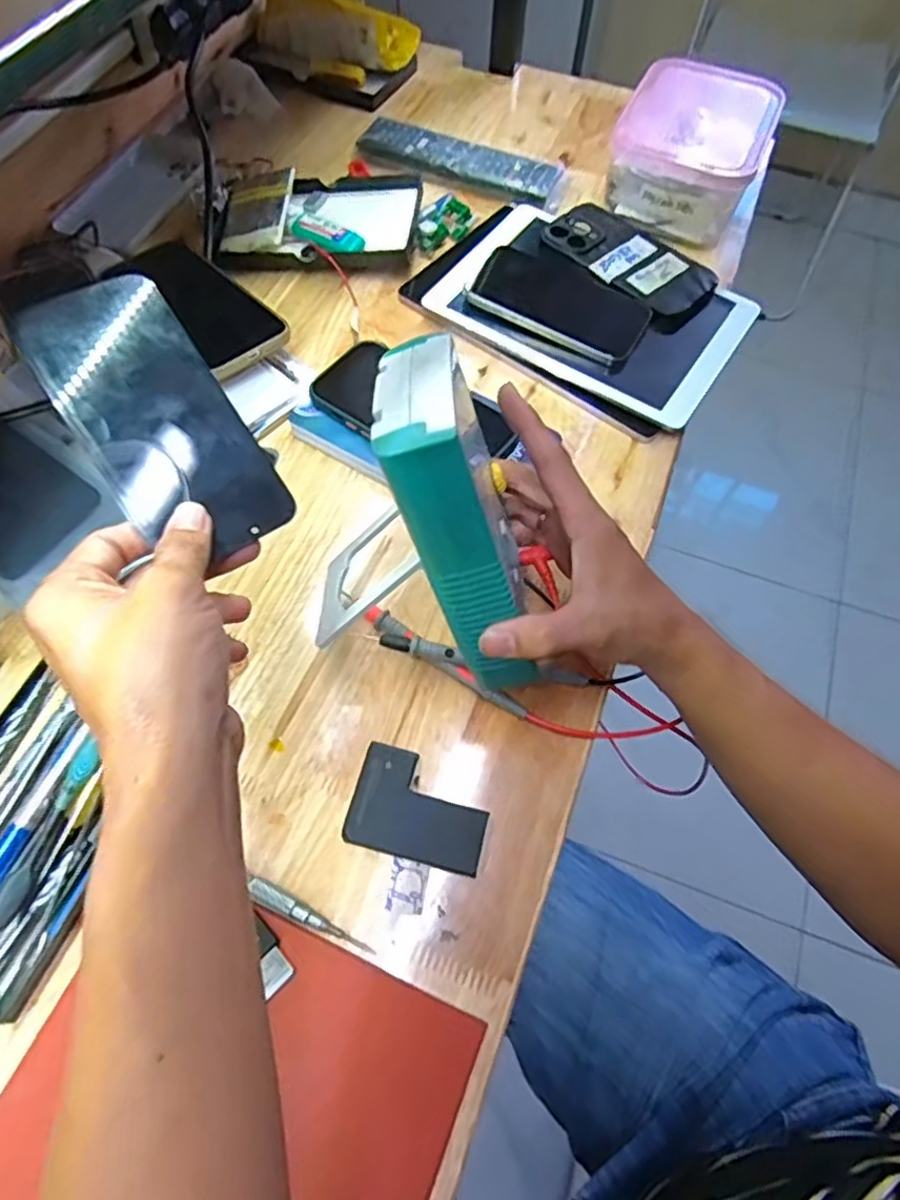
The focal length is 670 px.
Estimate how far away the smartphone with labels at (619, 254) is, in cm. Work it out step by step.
Edge pixels: (560, 215), (700, 303)
True span parallel to the image plane ≈ 14.2 cm
Apparent span = √((700 - 560)² + (303 - 215)²) = 165 px
Distance from the camera = focal length × true span / apparent span = 670 × 14.2 / 165 = 57.7 cm
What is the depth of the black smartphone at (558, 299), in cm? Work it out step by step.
Edge pixels: (484, 264), (640, 341)
True span parallel to the image plane ≈ 14.2 cm
Apparent span = √((640 - 484)² + (341 - 264)²) = 174 px
Distance from the camera = focal length × true span / apparent span = 670 × 14.2 / 174 = 54.7 cm
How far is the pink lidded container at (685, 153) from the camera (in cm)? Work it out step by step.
Edge pixels: (726, 67), (647, 228)
True span parallel to the image plane ≈ 16.6 cm
Apparent span = √((726 - 647)² + (228 - 67)²) = 179 px
Distance from the camera = focal length × true span / apparent span = 670 × 16.6 / 179 = 62.1 cm
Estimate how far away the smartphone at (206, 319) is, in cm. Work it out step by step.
Edge pixels: (141, 253), (261, 360)
True span parallel to the image plane ≈ 12.8 cm
Apparent span = √((261 - 141)² + (360 - 253)²) = 161 px
Distance from the camera = focal length × true span / apparent span = 670 × 12.8 / 161 = 53.3 cm
